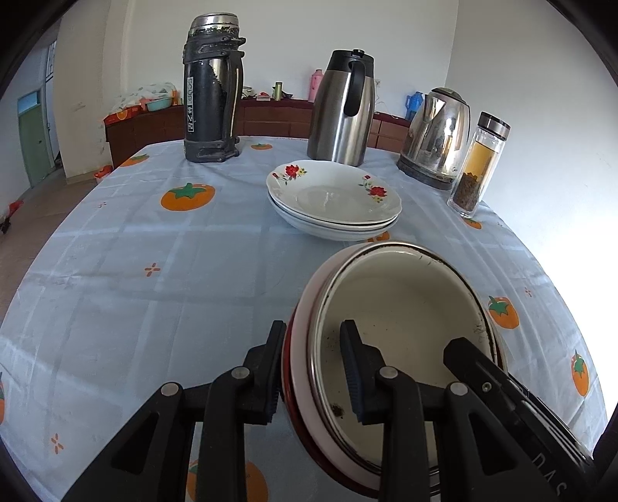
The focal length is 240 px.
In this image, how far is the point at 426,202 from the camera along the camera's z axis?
406 mm

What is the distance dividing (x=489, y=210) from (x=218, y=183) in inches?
24.49

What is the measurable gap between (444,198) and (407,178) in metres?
0.097

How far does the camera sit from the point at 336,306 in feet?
0.368

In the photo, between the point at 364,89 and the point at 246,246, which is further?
the point at 364,89

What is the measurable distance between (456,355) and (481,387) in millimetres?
27

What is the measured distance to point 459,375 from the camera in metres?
0.093

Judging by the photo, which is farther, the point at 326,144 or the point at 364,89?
the point at 326,144

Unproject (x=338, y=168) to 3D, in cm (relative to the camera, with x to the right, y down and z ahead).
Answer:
(4.3, -15.4, 35.4)

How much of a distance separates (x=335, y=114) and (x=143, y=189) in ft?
1.278

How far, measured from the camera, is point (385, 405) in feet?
0.212

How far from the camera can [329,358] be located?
0.369ft

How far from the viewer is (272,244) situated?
262mm

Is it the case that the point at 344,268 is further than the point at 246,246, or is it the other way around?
the point at 246,246

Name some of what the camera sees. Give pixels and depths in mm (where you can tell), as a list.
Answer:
- electric kettle (438, 139): 435 mm
- black thermos (211, 89): 323 mm
- tablecloth (155, 270): 211 mm
- glass tea bottle (479, 164)
- steel carafe (344, 110): 362 mm

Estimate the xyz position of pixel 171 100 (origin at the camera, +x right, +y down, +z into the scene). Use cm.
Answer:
(-142.8, -168.3, 166.2)

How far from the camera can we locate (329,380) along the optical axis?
0.355ft

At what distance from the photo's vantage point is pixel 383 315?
128 millimetres
